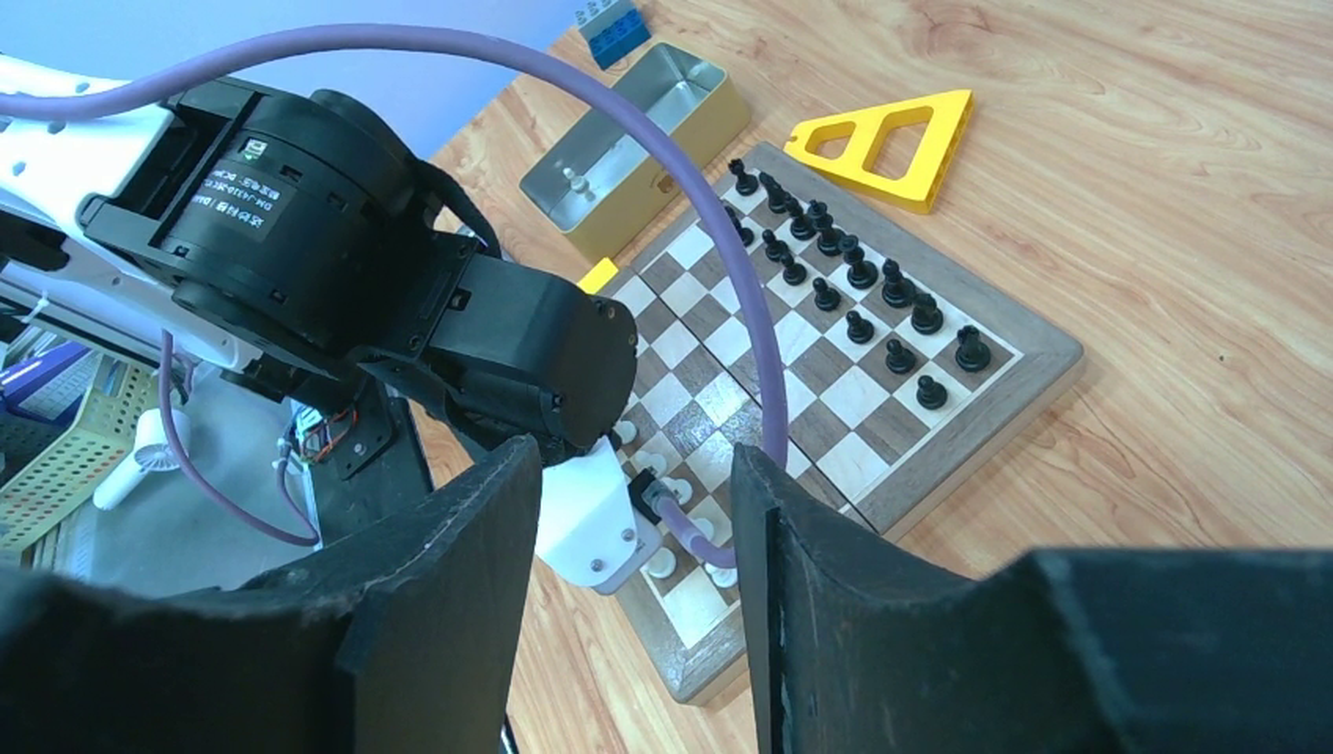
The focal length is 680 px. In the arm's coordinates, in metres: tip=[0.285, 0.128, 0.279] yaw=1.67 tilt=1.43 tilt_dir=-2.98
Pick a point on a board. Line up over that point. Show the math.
Board: at (881, 454)
Going straight down, the gripper lands at: (873, 640)
Error right in the picture ≈ 0.023 m
Error up in the picture ≈ 0.091 m
Picture right, in the arm's axes = (cos(yaw), sin(yaw)) = (cos(1.67), sin(1.67)) = (-0.099, 0.995)
Picture up, in the arm's axes = (-sin(yaw), cos(yaw)) = (-0.995, -0.099)
Move = error right × picture right + error up × picture up = 0.023 × (-0.099, 0.995) + 0.091 × (-0.995, -0.099) = (-0.093, 0.014) m
Goal = tip + move = (0.285, 0.128) + (-0.093, 0.014) = (0.192, 0.142) m
Distance to move = √((-0.093)² + 0.014²) = 0.094 m
Already lined up (within 0.02 m)? 0.094 ≥ 0.02, so no
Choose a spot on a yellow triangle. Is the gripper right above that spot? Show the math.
Yellow triangle: at (942, 110)
Going straight down, the gripper lands at: (873, 640)
Error right in the picture ≈ 0.106 m
Error up in the picture ≈ 0.335 m
Picture right, in the arm's axes = (cos(yaw), sin(yaw)) = (cos(1.67), sin(1.67)) = (-0.099, 0.995)
Picture up, in the arm's axes = (-sin(yaw), cos(yaw)) = (-0.995, -0.099)
Move = error right × picture right + error up × picture up = 0.106 × (-0.099, 0.995) + 0.335 × (-0.995, -0.099) = (-0.344, 0.072) m
Goal = tip + move = (0.285, 0.128) + (-0.344, 0.072) = (-0.059, 0.200) m
Distance to move = √((-0.344)² + 0.072²) = 0.351 m
Lined up (within 0.02 m)? 0.351 ≥ 0.02, so no
